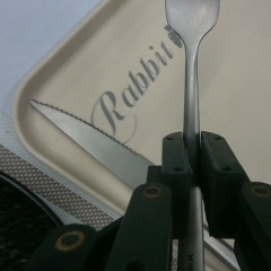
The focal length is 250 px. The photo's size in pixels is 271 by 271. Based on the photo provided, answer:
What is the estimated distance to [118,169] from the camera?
16.0 cm

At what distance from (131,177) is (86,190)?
29 mm

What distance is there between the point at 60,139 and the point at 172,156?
0.320 feet

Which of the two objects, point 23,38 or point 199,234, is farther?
point 23,38

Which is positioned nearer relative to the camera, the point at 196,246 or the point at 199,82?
the point at 196,246

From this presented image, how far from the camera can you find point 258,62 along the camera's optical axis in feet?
0.637

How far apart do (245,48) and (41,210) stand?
19.0cm

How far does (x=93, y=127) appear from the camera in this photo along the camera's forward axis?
0.536 feet

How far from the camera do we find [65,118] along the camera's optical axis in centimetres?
16.2

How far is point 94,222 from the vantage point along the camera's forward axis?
0.152 m

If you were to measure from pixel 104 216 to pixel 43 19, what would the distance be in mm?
138

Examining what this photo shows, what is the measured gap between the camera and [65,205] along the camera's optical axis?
15.2cm

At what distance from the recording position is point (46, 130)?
15.9 cm

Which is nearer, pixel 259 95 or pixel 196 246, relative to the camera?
pixel 196 246

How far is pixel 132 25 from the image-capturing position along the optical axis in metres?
0.183

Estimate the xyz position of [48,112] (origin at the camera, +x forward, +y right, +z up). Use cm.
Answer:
(16.1, -5.3, 1.4)

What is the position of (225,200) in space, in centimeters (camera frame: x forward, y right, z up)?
(7.0, 2.7, -1.9)
